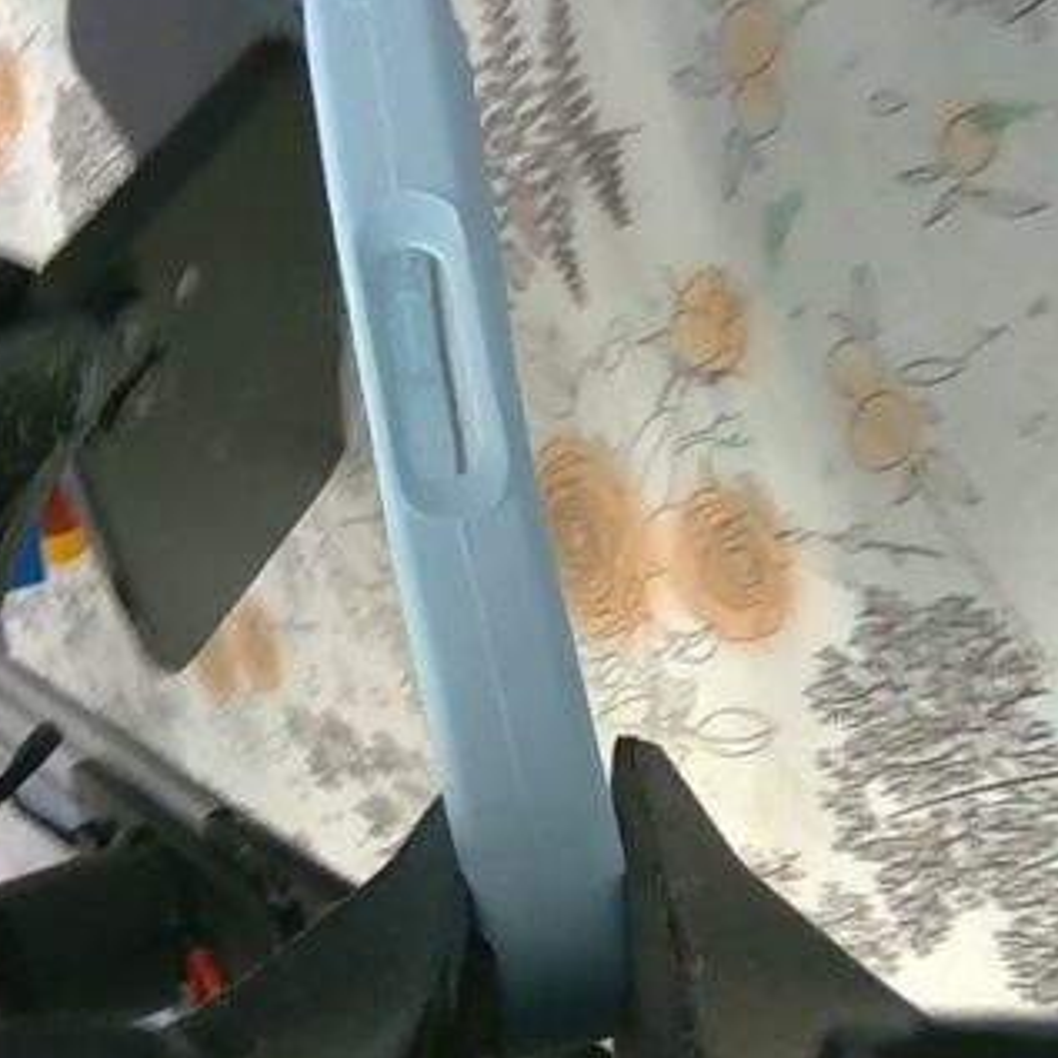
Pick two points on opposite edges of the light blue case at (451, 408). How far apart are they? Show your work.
Physical size: about 1.1 cm
Edge pixels: (372, 423), (519, 397)
Size in the image = sqrt((519 - 372)^2 + (423 - 397)^2) = 149 px
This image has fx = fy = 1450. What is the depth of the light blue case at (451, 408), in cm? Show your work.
Distance from the camera = focal length * physical size / size in the image = 1450 * 1.1 / 149 = 10.7 cm
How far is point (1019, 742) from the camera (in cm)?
20.1
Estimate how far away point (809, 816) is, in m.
0.241
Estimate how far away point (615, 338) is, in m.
0.253
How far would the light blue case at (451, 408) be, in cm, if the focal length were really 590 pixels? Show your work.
Distance from the camera = focal length * physical size / size in the image = 590 * 1.1 / 149 = 4.4 cm
